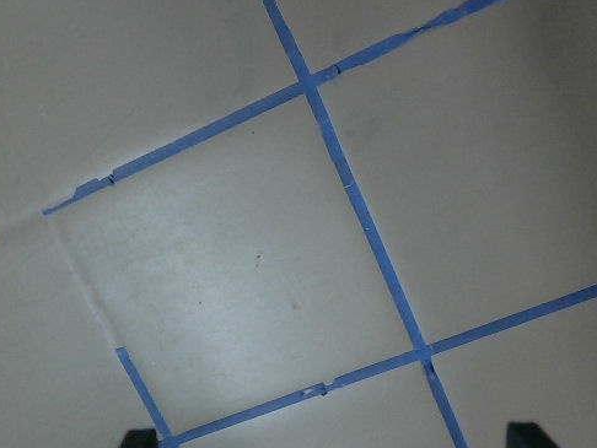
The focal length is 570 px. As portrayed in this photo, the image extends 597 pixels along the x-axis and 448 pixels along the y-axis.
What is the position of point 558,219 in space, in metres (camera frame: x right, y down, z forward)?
(0.200, -0.004, 0.444)

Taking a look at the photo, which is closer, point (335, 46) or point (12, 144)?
point (335, 46)

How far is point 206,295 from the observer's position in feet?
1.59

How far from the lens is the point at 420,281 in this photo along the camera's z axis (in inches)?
18.32

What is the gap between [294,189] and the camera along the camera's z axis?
1.502ft

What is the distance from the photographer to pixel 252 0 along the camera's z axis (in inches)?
16.89

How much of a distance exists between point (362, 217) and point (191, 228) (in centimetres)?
14.2

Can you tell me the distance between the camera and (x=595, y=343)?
1.518 ft

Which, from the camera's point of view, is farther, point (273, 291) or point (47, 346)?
point (47, 346)

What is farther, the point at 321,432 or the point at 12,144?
the point at 321,432

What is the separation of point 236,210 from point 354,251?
10.2 centimetres

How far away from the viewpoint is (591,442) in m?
0.48

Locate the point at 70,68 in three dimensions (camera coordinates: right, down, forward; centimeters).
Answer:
(-18.1, -12.4, 45.3)

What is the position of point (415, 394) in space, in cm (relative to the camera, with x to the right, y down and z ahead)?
(10.0, 14.6, 48.8)

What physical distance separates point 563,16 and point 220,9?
24.8 cm

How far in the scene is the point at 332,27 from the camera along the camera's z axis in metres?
0.43

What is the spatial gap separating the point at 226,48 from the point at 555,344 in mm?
352

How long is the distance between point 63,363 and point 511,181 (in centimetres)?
41.5

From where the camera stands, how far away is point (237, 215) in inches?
18.38

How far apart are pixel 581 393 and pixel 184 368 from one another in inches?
13.22

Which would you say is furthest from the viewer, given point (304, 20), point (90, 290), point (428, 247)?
point (90, 290)

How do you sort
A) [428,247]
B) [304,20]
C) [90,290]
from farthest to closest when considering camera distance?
[90,290] → [428,247] → [304,20]

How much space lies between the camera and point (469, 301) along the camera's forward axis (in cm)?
46.5
